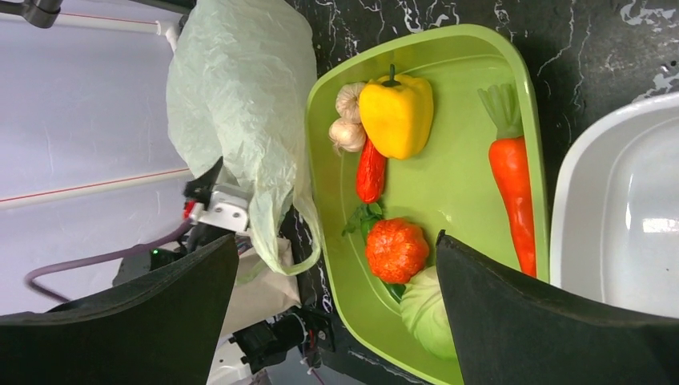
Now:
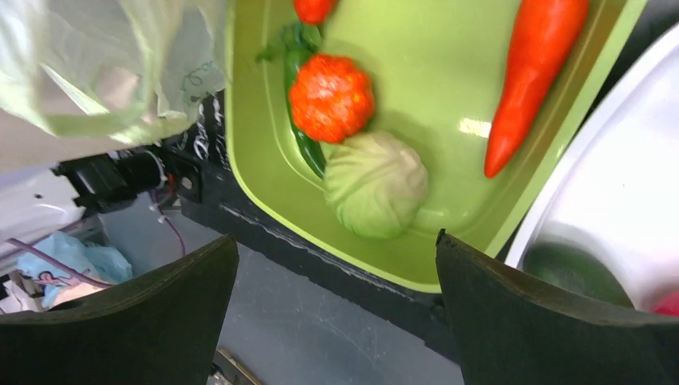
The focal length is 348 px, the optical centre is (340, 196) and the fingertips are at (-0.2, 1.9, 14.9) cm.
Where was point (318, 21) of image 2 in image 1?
[374, 199]
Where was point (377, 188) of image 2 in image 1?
[435, 312]
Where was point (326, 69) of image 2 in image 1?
[383, 231]
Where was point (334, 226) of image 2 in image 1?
[422, 353]
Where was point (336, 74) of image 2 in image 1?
[390, 233]
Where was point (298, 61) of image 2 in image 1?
[368, 228]
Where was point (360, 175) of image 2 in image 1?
[421, 304]
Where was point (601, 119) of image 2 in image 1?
[559, 216]
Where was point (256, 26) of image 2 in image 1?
[338, 212]
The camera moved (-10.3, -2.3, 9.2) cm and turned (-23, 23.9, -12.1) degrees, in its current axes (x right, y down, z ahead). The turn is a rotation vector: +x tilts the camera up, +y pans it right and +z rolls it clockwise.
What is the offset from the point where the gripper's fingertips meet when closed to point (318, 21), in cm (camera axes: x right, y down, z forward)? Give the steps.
In image 1: (374, 199)
Lens distortion: small
Corrected for the turn = (374, 199) rotated by (23, -23.9, 12.1) degrees = (235, 38)
Disparity in x = 235 - 318 = -83 px
Pixels from centre = 235 - 340 = -105 px
Depth = (focal length * move right - pixels from centre * move ahead) / disparity = (348 * (-10.3) - (-105) * 9.2) / (-83) = (-3584.4 - (-966)) / (-83) = -2618.4 / (-83) = 31.5 cm
Right of the camera = (x - centre x) * depth / focal length = (318 - 340) * 31.5 / 348 = -2.0 cm
Down from the camera = (y - centre y) * depth / focal length = (21 - 196) * 31.5 / 348 = -15.8 cm
Offset = (right, down, depth) - fingertips = (-2.0, -15.8, 31.5) - (-0.2, 1.9, 14.9) = (-1.8, -17.7, 16.6) cm
Would the fingertips close on that exact spot? no
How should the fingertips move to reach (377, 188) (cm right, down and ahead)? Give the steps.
In image 1: (435, 312)
Lens distortion: small
Corrected for the turn = (435, 312) rotated by (23, -23.9, 12.1) degrees = (275, 168)
Disparity in x = 275 - 377 = -102 px
Pixels from centre = 275 - 340 = -65 px
Depth = (focal length * move right - pixels from centre * move ahead) / disparity = (348 * (-10.3) - (-65) * 9.2) / (-102) = (-3584.4 - (-598)) / (-102) = -2986.4 / (-102) = 29.3 cm
Right of the camera = (x - centre x) * depth / focal length = (377 - 340) * 29.3 / 348 = 3.1 cm
Down from the camera = (y - centre y) * depth / focal length = (188 - 196) * 29.3 / 348 = -0.7 cm
Offset = (right, down, depth) - fingertips = (3.1, -0.7, 29.3) - (-0.2, 1.9, 14.9) = (3.3, -2.6, 14.4) cm
Would the fingertips close on that exact spot? no
